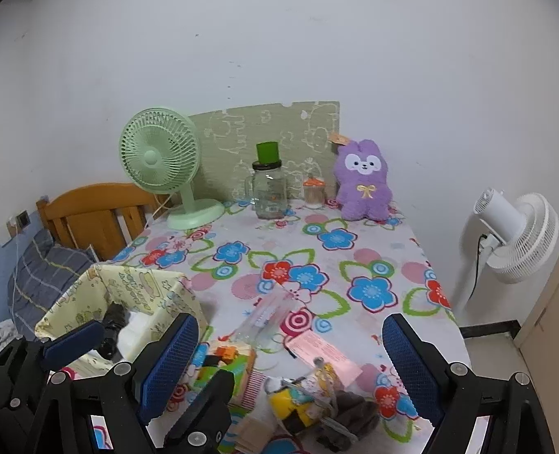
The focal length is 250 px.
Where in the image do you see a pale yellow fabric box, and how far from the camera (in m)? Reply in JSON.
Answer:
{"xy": [144, 283], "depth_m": 0.307}

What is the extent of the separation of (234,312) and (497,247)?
0.711 meters

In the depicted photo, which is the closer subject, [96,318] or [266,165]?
[96,318]

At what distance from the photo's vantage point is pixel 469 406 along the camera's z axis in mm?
42

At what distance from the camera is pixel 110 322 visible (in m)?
0.289

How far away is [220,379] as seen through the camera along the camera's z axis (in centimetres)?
9.3

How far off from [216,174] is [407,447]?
779 millimetres

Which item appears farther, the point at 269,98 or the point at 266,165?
the point at 269,98

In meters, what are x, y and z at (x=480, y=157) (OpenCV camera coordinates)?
(0.613, -0.230, 0.575)

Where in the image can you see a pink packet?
(324,352)

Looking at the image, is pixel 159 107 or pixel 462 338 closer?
pixel 462 338

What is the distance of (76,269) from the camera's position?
79.1cm

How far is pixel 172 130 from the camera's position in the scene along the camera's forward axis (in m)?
0.486

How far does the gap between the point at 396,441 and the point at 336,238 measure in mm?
404

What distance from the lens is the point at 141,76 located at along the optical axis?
62.4cm

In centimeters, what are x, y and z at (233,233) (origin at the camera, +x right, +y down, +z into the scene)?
(-10.6, 1.5, 58.2)

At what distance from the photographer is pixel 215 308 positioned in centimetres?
36.5

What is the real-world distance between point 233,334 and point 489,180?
84.1 cm

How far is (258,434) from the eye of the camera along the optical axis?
179 mm

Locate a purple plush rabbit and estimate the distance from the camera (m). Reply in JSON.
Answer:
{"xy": [363, 187], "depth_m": 0.564}
